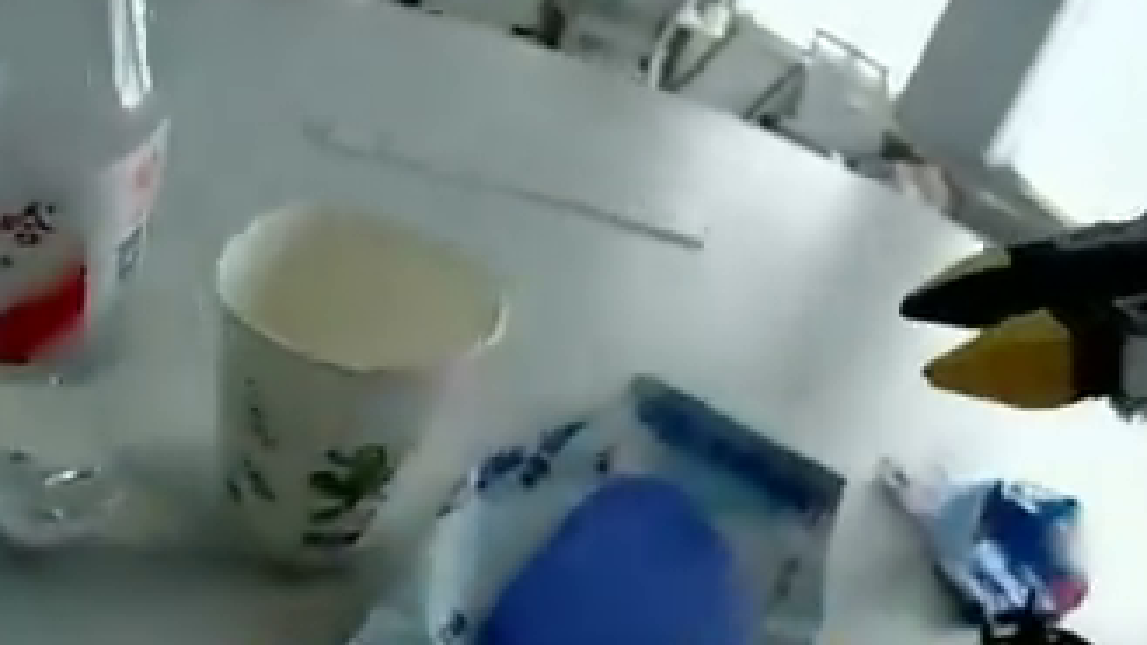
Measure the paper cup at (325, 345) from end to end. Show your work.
Real size ≈ 8.7 cm
Endpoints: (226, 494), (404, 227)
Size in the image = √((404 − 226)² + (494 − 227)²) = 321 px
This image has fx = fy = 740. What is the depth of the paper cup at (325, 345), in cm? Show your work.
Depth = focal length × real size / size in the image = 740 × 8.7 / 321 = 20.1 cm
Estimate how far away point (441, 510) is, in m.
0.23
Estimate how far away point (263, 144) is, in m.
0.41
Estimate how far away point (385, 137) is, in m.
0.48
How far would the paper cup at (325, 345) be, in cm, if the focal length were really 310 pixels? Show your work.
Depth = focal length × real size / size in the image = 310 × 8.7 / 321 = 8.4 cm
